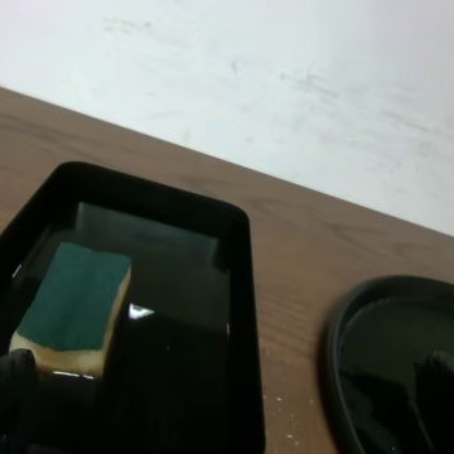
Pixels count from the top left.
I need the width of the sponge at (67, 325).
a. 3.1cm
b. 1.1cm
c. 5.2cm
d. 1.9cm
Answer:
c.
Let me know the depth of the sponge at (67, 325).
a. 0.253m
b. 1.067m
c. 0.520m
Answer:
a.
